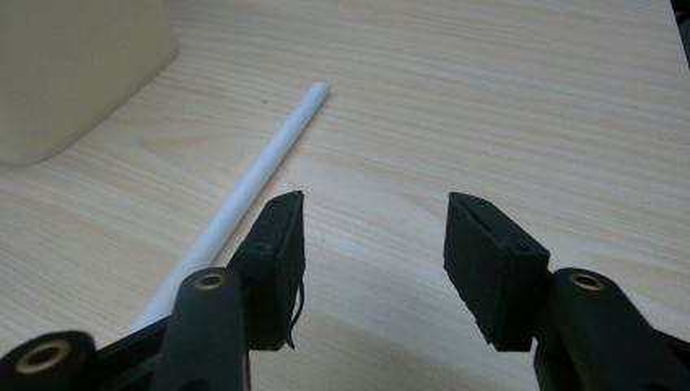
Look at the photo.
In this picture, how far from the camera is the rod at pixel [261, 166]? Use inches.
7.2in

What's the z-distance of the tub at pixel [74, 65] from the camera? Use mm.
194mm

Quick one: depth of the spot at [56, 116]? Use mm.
195mm

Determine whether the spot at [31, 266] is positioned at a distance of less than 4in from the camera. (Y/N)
N

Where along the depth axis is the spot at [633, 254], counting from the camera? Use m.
0.155m

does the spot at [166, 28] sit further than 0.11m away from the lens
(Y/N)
Y

